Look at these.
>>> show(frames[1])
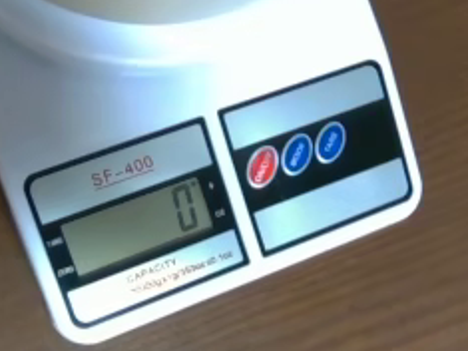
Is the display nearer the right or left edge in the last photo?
left
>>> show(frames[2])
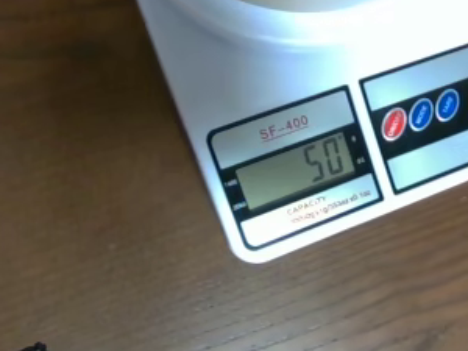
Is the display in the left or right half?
right
